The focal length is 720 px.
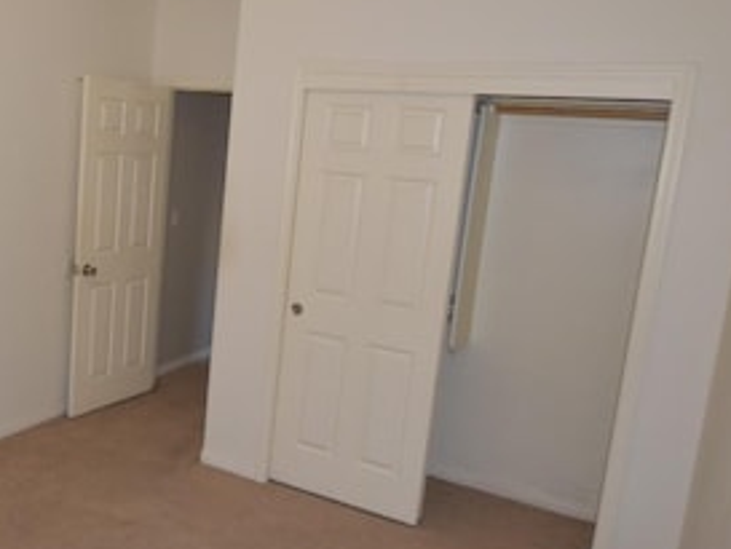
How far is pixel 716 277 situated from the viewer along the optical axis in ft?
10.3

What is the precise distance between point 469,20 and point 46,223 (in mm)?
2420

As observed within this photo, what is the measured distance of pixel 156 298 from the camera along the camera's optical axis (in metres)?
4.75

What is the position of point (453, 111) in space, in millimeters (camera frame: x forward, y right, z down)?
(3378, 339, -725)

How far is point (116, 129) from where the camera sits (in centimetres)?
406

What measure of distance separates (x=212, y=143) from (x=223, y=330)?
2221 mm

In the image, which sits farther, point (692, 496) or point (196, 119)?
point (196, 119)

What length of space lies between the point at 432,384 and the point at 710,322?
1087 mm

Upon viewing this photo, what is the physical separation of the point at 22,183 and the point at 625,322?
313 centimetres

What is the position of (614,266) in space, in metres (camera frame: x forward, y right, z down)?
(3.90, 1.11, -0.04)

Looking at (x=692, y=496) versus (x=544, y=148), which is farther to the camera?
(x=544, y=148)

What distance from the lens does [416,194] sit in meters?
3.48

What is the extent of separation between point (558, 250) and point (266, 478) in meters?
1.88

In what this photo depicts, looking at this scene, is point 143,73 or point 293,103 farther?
point 143,73

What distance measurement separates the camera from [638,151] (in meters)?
3.84

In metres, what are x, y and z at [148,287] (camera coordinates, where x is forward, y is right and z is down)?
(4.65, -1.48, 0.09)

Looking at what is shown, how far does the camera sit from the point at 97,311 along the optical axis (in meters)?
4.20

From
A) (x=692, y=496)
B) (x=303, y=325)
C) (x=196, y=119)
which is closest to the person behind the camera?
(x=692, y=496)

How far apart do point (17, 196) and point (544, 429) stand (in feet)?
9.99

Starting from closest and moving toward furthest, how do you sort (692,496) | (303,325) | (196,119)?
1. (692,496)
2. (303,325)
3. (196,119)

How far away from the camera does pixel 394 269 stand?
3545mm

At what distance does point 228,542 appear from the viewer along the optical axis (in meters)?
3.15

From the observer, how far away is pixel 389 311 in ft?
11.7
